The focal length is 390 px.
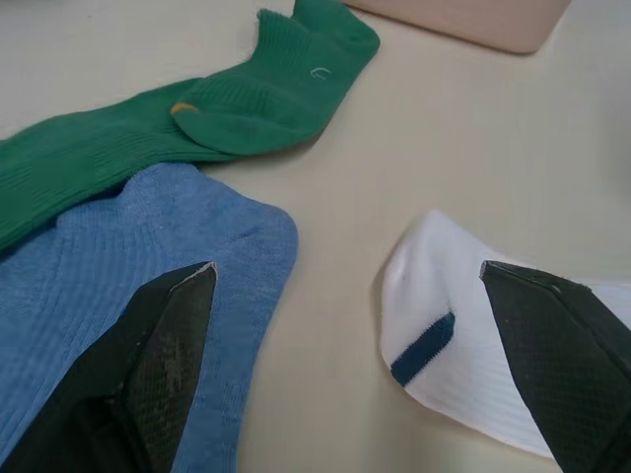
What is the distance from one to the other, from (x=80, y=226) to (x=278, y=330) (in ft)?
0.288

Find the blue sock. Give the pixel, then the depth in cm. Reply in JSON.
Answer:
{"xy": [119, 256], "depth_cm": 14.4}

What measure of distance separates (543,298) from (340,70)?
0.789 feet

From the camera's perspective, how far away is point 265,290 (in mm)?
149

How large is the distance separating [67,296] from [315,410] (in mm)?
92

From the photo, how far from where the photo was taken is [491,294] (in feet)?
0.311

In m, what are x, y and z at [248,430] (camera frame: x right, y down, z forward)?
(-0.021, 0.060, 0.120)

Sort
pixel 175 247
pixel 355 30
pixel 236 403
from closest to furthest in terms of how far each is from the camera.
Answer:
pixel 236 403
pixel 175 247
pixel 355 30

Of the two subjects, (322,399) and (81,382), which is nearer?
(81,382)

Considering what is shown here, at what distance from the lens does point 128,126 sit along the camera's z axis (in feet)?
0.624

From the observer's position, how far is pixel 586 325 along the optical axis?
0.064 m

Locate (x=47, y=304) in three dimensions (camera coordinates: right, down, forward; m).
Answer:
(-0.090, 0.023, 0.129)

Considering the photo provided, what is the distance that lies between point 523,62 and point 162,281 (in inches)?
14.11

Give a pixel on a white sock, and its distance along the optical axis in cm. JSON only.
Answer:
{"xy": [444, 326], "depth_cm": 14.9}

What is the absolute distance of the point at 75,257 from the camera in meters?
0.142

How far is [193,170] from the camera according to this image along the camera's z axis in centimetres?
18.0

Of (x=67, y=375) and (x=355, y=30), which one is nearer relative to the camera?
(x=67, y=375)

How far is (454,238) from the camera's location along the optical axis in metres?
0.180

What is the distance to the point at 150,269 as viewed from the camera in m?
0.143
